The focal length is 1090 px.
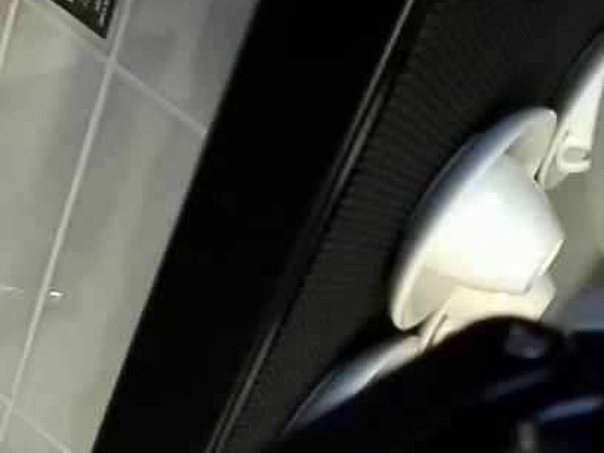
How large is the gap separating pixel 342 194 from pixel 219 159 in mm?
45

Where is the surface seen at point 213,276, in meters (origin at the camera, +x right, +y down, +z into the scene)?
(-0.030, 0.017, 0.401)

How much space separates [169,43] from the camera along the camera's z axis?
0.841 m

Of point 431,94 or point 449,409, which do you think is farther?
point 431,94

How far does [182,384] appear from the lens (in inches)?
16.90

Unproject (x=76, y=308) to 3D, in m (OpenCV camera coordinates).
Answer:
(-0.194, 0.071, 1.009)

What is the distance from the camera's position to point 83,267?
3.230ft

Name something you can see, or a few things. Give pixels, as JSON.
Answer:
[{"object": "black mesh shelf", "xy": [474, 24]}]

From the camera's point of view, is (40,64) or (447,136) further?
(40,64)

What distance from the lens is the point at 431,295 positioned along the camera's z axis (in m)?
0.473

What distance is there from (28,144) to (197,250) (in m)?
0.598

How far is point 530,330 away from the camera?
0.121 m

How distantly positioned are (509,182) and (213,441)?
0.157 metres

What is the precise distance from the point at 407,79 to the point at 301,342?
126 millimetres

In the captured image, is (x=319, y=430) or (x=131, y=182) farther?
(x=131, y=182)

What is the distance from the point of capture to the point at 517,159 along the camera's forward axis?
1.571 ft

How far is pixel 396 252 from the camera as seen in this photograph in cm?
45.7

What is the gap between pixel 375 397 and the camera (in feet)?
0.366
